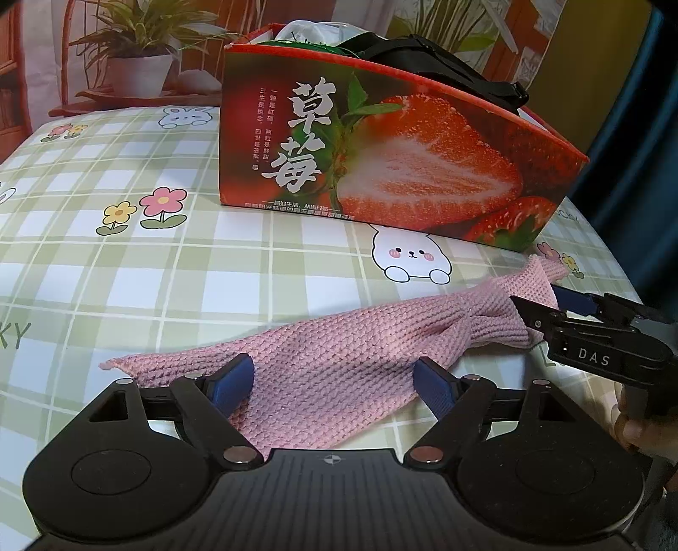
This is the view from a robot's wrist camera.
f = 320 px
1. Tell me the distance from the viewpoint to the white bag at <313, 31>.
Approximately 23.7 centimetres.
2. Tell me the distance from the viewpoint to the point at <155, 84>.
Approximately 41.2 centimetres.
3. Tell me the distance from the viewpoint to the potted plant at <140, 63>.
Approximately 37.5 centimetres.
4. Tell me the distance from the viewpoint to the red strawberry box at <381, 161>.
Approximately 20.8 centimetres.
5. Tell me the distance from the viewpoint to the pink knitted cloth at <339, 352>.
Approximately 15.1 centimetres.
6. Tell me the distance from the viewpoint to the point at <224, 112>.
Approximately 17.6 centimetres.
